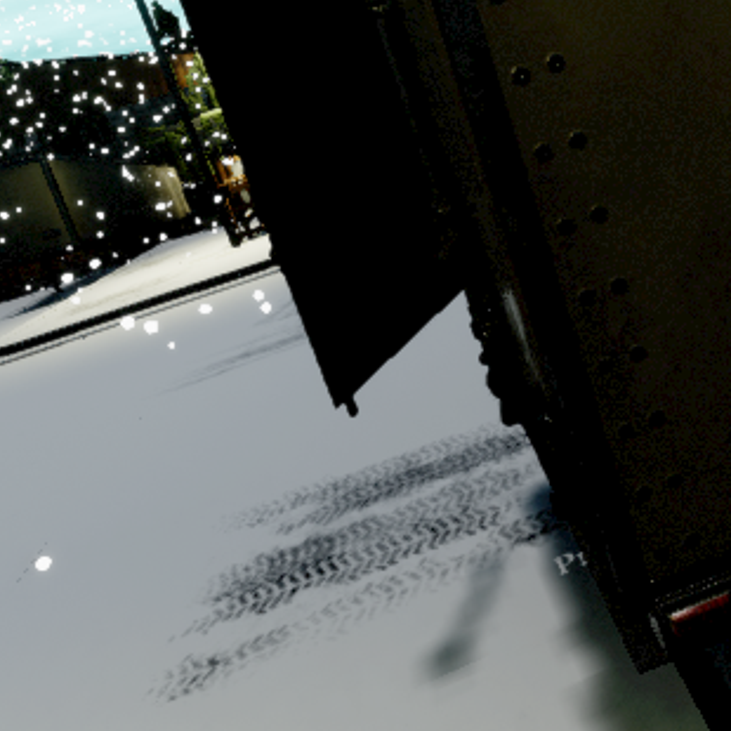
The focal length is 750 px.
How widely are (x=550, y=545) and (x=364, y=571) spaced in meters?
1.02

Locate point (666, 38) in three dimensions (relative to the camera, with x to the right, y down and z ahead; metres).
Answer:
(0.45, -0.49, 1.02)

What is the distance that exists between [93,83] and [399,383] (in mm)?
35680

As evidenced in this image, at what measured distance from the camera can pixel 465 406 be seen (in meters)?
5.70

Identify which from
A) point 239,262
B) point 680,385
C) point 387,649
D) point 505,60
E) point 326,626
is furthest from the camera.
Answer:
point 239,262

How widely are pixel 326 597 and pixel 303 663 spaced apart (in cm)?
45

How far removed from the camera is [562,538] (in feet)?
12.3

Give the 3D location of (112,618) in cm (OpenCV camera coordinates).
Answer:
(-134, 136, 482)

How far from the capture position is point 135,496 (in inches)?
259

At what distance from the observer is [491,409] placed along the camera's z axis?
17.9 ft

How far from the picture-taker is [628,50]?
1.03 m

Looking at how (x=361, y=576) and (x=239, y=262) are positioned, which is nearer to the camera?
(x=361, y=576)

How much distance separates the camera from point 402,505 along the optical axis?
4.68m

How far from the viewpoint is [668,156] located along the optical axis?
1.08 meters

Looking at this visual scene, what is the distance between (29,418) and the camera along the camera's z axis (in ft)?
34.9

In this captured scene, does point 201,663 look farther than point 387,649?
Yes

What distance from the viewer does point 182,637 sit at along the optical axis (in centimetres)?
435

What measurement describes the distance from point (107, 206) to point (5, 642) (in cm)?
2424

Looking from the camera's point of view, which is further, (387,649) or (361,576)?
(361,576)

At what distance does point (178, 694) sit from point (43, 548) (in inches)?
109

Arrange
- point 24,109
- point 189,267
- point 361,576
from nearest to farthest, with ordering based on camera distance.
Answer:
point 361,576, point 189,267, point 24,109

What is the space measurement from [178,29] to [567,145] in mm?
88883

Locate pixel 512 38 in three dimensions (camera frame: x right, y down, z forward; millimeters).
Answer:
(216, -480, 1033)
